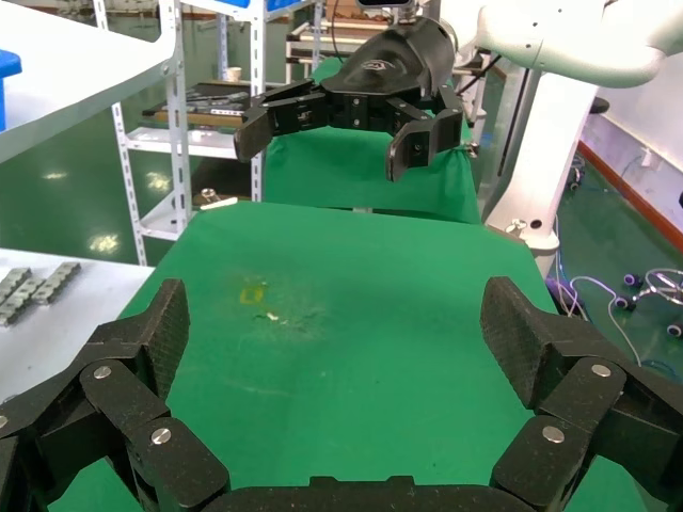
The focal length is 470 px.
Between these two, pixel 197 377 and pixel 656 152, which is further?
pixel 656 152

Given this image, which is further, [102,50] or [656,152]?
[656,152]

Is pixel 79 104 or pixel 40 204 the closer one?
pixel 79 104

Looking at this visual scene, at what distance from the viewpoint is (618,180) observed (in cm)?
329.5

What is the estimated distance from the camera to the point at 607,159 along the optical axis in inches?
136.22

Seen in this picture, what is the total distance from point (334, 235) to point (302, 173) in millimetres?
614

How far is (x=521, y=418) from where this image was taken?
20.71 inches

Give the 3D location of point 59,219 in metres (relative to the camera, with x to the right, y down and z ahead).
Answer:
(-1.423, -0.187, 2.217)

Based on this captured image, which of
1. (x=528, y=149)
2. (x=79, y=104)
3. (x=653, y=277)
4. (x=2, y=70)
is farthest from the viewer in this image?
(x=653, y=277)

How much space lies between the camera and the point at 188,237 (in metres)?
0.76

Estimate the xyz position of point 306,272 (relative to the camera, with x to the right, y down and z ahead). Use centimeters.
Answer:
(-5.5, 2.5, 71.4)

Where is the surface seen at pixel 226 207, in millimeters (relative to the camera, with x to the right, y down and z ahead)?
(-218, -92, 865)

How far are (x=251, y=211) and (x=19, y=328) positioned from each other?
1.425 ft

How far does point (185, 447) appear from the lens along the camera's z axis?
81mm

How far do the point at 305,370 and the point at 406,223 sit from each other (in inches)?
16.55

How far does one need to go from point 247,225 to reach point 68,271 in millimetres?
350

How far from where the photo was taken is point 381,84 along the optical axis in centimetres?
34.1

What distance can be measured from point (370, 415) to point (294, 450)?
0.09m

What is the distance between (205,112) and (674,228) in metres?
2.61

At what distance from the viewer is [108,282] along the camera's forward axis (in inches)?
32.62

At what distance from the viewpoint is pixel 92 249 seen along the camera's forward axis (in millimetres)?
2036

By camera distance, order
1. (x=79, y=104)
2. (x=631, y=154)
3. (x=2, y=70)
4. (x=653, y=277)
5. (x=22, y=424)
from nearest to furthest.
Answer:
(x=22, y=424)
(x=2, y=70)
(x=79, y=104)
(x=653, y=277)
(x=631, y=154)

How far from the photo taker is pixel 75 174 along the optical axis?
103.25 inches
